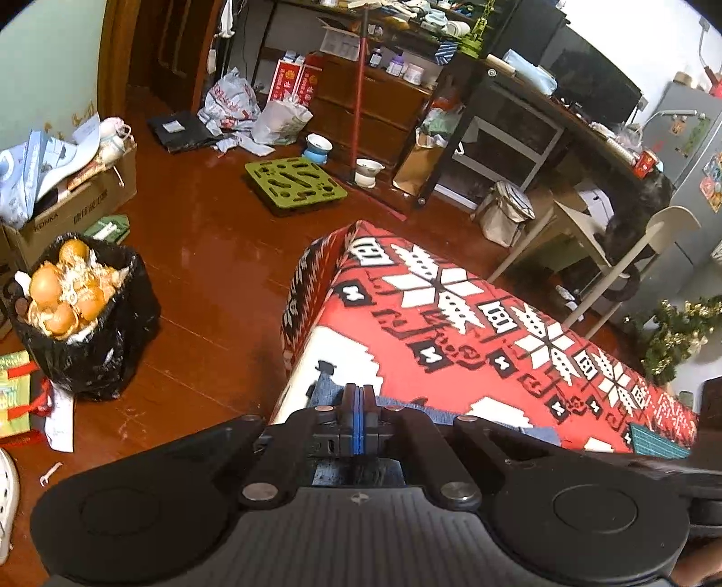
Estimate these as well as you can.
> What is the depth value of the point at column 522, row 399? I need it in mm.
Close to 234 mm.
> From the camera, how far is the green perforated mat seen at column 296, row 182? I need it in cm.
112.7 cm or so.
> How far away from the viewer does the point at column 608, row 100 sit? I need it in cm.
Depth: 111.2 cm.
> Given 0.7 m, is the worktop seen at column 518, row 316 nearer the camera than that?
yep
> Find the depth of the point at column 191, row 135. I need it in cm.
That's 117.5 cm.
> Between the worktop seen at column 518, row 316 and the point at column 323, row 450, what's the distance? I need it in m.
My estimate is 0.261 m.
